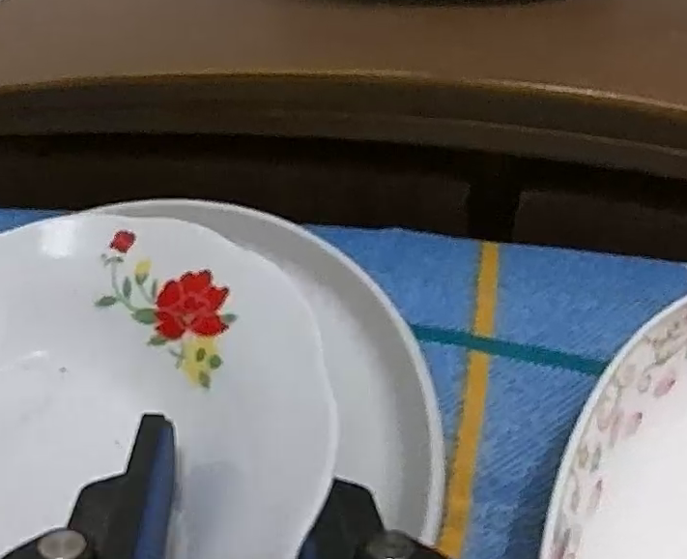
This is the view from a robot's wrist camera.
- Of the spot at pixel (565,483) and the spot at pixel (66,68), is the latter farther from the camera?
[A] Yes
[B] No
- A
- Could you estimate how far the spot at pixel (581,227) is from the camera?
[A] 8.5 in
[B] 5.1 in
[C] 14.4 in
- A
- Which would the camera see as farther away: the spot at pixel (361,135) or the spot at pixel (248,408)?
[A] the spot at pixel (248,408)
[B] the spot at pixel (361,135)
- B
- For this image, determine the depth of the spot at pixel (440,355).
[A] 6.6 in
[B] 3.6 in
- A
- In this image, is the spot at pixel (535,124) over 9.7 in away from the camera?
[A] Yes
[B] No
- B
- How much is the distance from the spot at pixel (66,68) to the spot at pixel (248,408)?
[A] 2.1 in
[B] 4.1 in
[C] 8.0 in
- C
- how far is the spot at pixel (565,483) from the spot at pixel (440,355) in real life
[A] 3.7 in
[B] 2.5 in
[C] 1.2 in
[D] 1.7 in
- B
